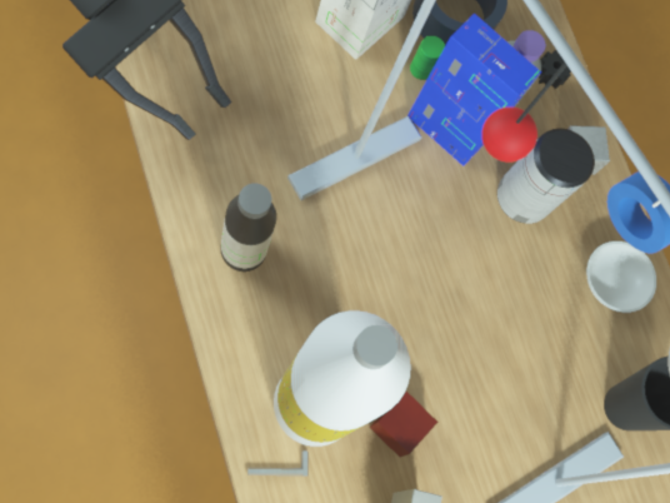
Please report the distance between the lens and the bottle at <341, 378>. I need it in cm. approximately 69.3 cm
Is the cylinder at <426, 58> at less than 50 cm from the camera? nope
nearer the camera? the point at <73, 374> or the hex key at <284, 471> the hex key at <284, 471>
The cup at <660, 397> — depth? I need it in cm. approximately 98.4 cm
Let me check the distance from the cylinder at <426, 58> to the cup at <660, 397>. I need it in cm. approximately 44.9 cm
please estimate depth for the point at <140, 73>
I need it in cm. approximately 102.9 cm
